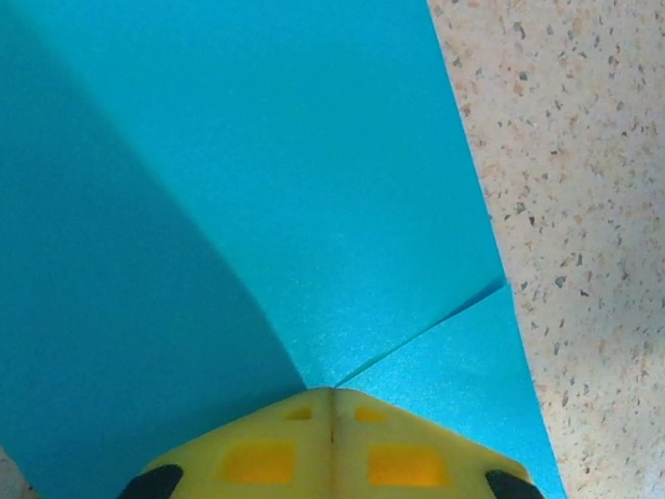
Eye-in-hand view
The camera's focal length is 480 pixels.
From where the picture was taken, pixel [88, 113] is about 69 mm away.
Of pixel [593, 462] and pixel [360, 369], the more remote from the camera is pixel [593, 462].
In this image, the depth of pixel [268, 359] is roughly 87 mm.
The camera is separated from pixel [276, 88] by 83 mm.
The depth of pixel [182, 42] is 75 mm.
